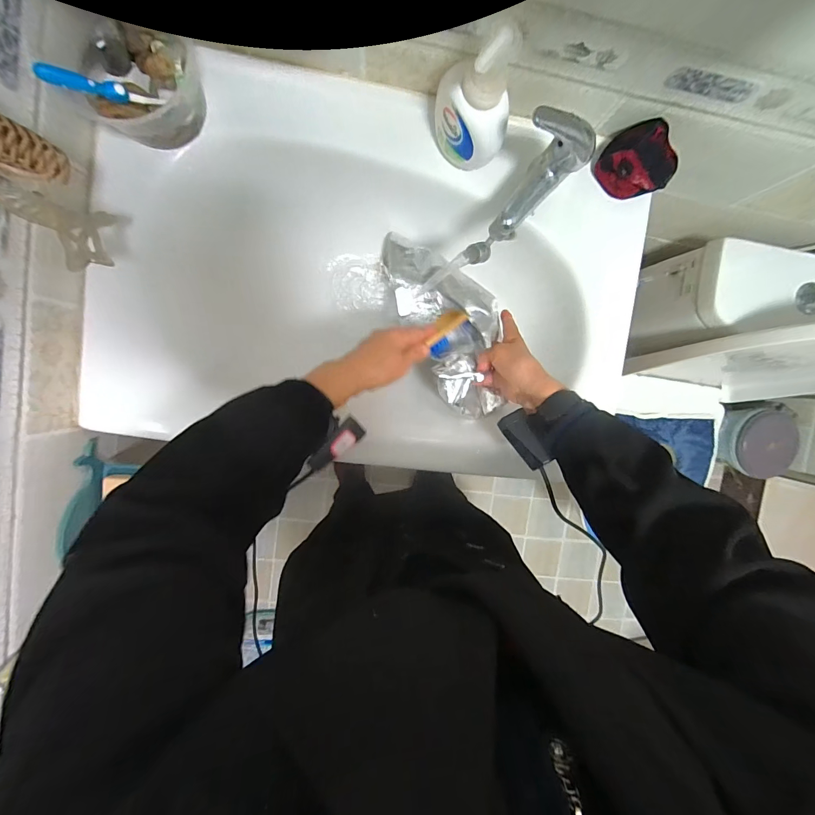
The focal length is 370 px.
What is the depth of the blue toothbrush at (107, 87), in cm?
37.6
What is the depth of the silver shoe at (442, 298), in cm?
56.6
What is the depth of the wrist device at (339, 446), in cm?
40.8
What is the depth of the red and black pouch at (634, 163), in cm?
47.5
